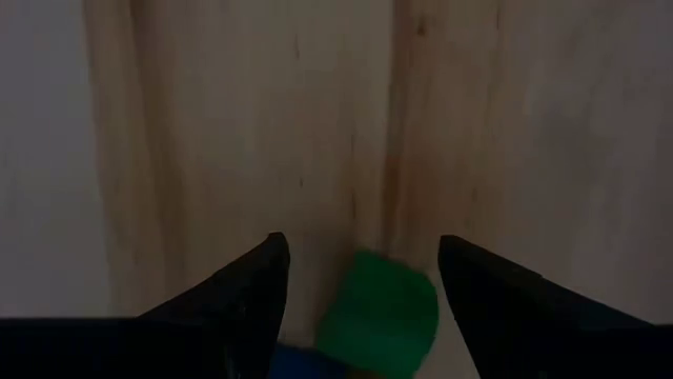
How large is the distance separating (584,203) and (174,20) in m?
0.147

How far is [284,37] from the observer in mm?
103

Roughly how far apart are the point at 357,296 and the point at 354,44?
7.7cm

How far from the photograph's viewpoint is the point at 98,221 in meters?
0.108

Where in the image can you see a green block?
(380, 322)

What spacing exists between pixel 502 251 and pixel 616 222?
0.142 ft

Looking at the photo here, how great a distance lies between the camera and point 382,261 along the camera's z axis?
113 millimetres

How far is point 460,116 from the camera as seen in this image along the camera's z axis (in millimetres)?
111

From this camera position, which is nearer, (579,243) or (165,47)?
(165,47)

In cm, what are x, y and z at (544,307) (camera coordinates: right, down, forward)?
(3.8, 2.1, 6.2)

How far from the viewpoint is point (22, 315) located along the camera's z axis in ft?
0.374

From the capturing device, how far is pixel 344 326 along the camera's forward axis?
10.3cm

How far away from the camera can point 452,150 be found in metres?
0.113

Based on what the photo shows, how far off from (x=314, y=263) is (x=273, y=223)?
0.020m

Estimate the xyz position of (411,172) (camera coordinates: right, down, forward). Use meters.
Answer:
(0.024, -0.007, 0.113)

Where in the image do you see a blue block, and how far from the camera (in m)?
(300, 364), 0.118 m

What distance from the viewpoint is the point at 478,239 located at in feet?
0.391
